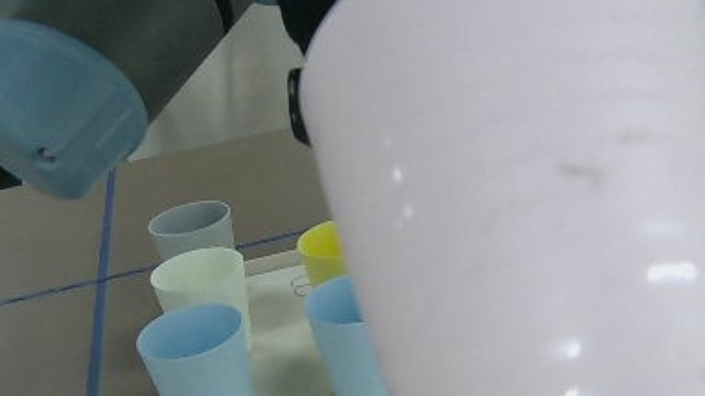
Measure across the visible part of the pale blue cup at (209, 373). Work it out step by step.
True size ~ 6.6 cm
Endpoints: (155, 383), (249, 366)
Apparent size = sqrt((249 - 155)**2 + (383 - 366)**2) = 96 px
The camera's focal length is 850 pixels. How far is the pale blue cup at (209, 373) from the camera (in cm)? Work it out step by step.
Distance from the camera = focal length * true size / apparent size = 850 * 6.6 / 96 = 58.4 cm
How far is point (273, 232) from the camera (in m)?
0.95
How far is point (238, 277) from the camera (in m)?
0.69
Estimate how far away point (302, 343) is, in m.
0.73
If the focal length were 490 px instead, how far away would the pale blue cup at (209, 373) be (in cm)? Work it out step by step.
Distance from the camera = focal length * true size / apparent size = 490 * 6.6 / 96 = 33.7 cm
